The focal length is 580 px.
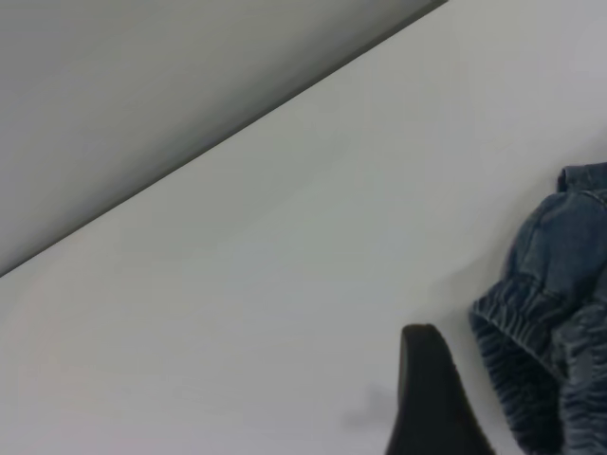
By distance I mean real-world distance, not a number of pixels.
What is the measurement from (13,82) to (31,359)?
0.247m

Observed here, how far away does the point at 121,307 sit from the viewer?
20.34 inches

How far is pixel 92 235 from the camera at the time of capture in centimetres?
56.2

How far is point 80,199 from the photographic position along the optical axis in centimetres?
62.3

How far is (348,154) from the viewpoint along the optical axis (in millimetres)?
478

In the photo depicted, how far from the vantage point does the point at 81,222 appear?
0.654 metres

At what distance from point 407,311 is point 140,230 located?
26.4 centimetres

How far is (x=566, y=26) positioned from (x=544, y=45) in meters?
0.021

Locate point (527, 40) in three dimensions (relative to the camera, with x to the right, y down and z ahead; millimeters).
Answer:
(167, -149, 450)

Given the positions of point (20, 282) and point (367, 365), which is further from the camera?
point (20, 282)

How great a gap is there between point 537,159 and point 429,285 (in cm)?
11.8

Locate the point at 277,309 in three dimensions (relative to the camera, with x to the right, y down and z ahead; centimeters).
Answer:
(-2.5, 5.9, 45.6)

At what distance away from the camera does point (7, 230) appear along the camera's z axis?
0.616m

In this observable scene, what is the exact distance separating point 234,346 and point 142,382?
88 millimetres

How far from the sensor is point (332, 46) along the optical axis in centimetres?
59.7

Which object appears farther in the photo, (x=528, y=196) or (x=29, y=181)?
(x=29, y=181)

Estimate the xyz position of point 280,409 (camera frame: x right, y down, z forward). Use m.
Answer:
(-0.022, 0.128, 0.427)

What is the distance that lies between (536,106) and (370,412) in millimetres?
251

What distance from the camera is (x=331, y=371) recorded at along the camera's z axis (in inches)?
16.62

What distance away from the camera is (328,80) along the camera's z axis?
0.513 metres
